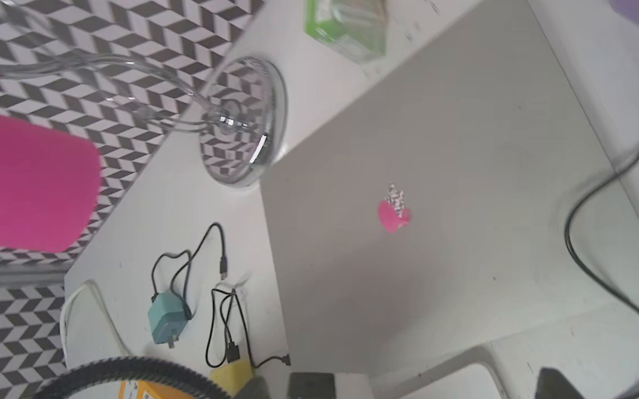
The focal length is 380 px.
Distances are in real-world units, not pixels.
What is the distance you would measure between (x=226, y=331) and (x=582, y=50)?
40.5 centimetres

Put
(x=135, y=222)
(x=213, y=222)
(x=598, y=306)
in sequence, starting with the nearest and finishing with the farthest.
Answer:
1. (x=598, y=306)
2. (x=213, y=222)
3. (x=135, y=222)

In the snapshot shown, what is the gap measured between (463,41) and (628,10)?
0.104 meters

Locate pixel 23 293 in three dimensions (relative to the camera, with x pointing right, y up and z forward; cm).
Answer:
(-57.8, -17.1, 84.8)

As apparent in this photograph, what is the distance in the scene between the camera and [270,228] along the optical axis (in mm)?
393

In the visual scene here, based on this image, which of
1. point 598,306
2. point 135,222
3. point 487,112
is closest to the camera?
point 598,306

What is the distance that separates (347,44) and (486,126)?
0.134 m

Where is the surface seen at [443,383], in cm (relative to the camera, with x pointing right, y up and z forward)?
(8.5, -11.6, 24.9)

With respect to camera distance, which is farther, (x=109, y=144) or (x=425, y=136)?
(x=109, y=144)

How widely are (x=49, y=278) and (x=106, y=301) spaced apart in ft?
0.833

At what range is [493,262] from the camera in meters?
0.238

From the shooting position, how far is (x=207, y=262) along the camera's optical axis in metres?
0.471

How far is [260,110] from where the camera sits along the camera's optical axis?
418mm

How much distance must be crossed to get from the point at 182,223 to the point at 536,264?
42.4 cm

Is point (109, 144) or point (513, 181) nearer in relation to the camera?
point (513, 181)

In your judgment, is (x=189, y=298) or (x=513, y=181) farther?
(x=189, y=298)

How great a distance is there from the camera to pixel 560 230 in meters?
0.214

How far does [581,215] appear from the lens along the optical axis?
20.7cm

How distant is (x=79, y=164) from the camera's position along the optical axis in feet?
0.899

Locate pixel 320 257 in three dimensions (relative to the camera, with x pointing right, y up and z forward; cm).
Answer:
(0.4, -4.9, 34.3)

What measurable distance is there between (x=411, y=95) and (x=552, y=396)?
250mm

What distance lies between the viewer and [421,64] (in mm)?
293

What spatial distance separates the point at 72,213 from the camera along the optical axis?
273 millimetres
